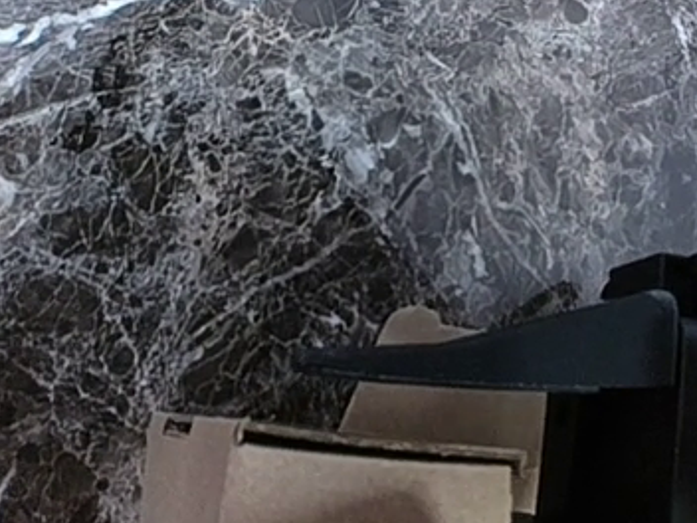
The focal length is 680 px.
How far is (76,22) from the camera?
186 mm

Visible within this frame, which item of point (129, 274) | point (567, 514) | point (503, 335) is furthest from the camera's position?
point (129, 274)

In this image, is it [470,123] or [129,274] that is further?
[470,123]

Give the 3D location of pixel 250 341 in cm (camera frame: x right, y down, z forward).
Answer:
(-2.8, 2.3, 18.9)

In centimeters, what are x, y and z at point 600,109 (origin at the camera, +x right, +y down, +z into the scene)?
(10.5, -6.3, 26.4)

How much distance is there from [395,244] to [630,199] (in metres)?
0.11

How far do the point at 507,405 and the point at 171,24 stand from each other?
5.82 inches

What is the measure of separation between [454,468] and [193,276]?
10.4 centimetres

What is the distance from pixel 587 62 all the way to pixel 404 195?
114mm

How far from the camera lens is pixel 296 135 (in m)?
0.21

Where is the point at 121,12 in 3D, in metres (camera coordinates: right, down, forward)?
(-0.072, -0.074, 0.192)

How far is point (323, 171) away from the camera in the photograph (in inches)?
8.23

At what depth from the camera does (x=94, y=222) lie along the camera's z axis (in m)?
0.18

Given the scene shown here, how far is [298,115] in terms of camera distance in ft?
0.69

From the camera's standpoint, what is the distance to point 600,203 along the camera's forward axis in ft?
0.83

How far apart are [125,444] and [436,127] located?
0.14 meters

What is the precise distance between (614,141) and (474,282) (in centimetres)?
9.8

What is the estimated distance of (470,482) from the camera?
107 mm

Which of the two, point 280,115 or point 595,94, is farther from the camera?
point 595,94

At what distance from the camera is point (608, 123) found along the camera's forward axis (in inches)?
10.38

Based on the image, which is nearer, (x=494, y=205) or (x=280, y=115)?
(x=280, y=115)

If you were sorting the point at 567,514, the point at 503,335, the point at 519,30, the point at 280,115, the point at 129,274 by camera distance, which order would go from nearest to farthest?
the point at 503,335, the point at 567,514, the point at 129,274, the point at 280,115, the point at 519,30

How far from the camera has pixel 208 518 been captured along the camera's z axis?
0.10 m
